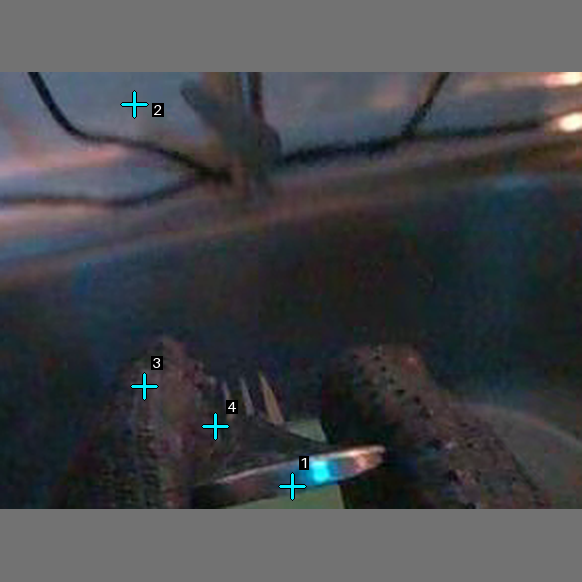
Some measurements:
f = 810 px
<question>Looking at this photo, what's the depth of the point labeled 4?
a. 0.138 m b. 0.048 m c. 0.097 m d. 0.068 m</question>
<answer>c.</answer>
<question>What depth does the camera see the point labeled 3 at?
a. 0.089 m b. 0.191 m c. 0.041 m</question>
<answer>a.</answer>
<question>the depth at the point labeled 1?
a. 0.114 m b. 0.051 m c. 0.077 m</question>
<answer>c.</answer>
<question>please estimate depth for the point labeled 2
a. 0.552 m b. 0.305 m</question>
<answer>a.</answer>
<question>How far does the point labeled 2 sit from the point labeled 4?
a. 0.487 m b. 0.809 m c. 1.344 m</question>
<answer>a.</answer>
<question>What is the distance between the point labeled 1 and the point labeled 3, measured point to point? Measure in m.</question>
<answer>0.022 m</answer>
